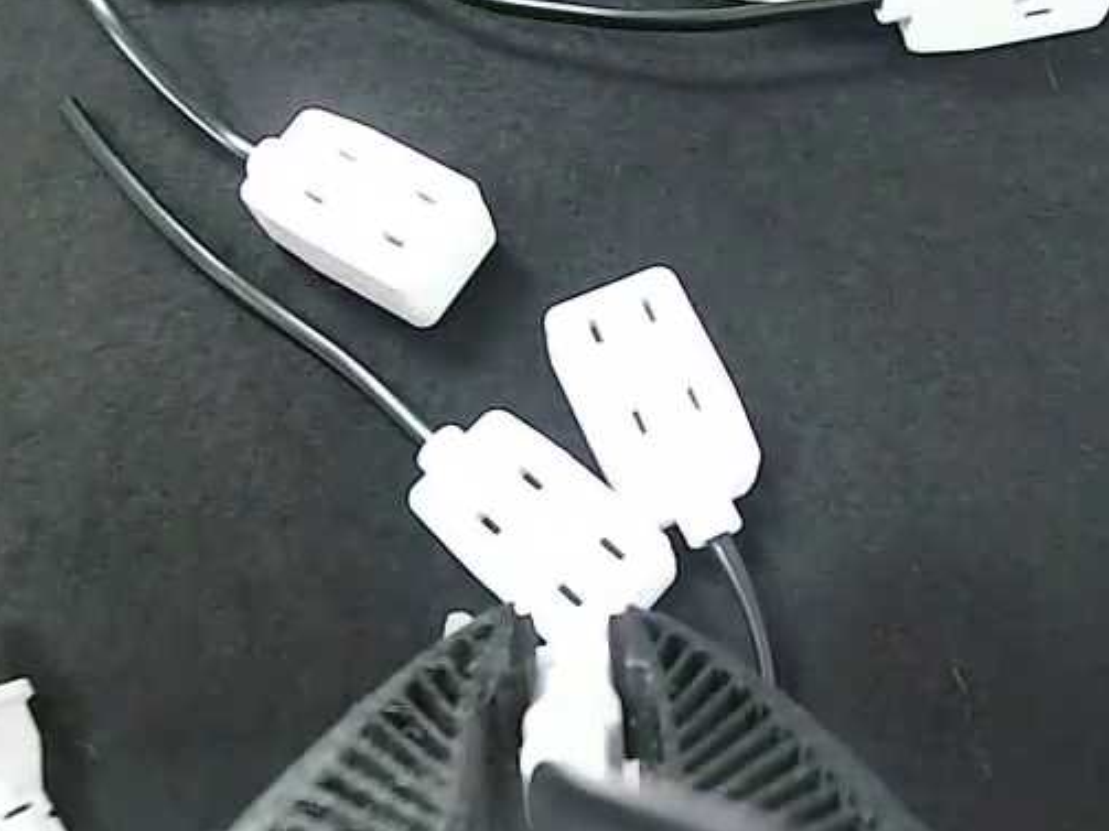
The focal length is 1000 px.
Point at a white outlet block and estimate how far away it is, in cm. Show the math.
Position in the image: (369, 214)
Opposite edges: (257, 147), (475, 272)
Span in pixels = sqrt((475 - 257)**2 + (272 - 147)**2) = 251 px
Real span ~ 5.5 cm
Depth = focal length * real span / span in pixels = 1000 * 5.5 / 251 = 21.9 cm
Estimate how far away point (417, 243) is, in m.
0.205
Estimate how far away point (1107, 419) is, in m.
0.211
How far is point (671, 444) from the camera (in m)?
0.194
